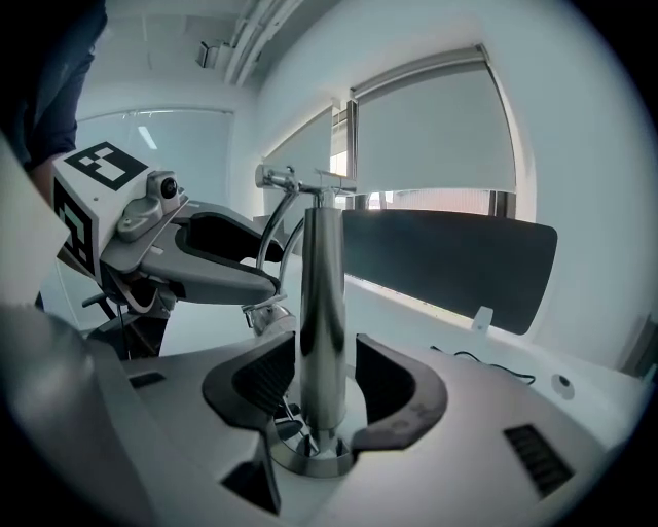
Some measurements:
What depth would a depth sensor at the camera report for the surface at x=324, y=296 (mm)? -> 91 millimeters
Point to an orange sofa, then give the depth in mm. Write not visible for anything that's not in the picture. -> not visible
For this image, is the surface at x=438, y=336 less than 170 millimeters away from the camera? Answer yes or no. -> no
